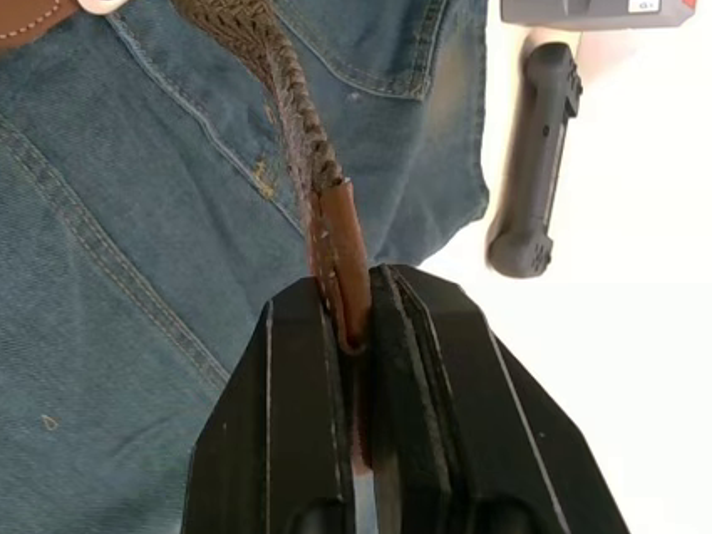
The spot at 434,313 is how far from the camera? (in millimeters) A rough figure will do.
77 mm.
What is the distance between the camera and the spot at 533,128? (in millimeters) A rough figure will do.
618 mm.
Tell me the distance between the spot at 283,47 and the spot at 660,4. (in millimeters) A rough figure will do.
481 mm.
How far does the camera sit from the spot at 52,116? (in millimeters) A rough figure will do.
206 mm.
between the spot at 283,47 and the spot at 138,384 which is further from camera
The spot at 138,384.
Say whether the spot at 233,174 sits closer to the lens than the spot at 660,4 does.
Yes.
